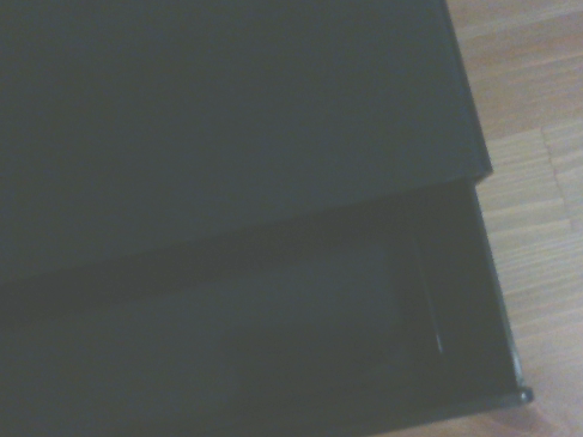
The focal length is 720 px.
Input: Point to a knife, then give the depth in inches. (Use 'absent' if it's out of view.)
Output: absent
Input: Check whether the distance from the camera to the open top drawer near (208, 352) is below 21 inches. Return a boolean. (Use 'absent' if it's out of view.)
Output: True
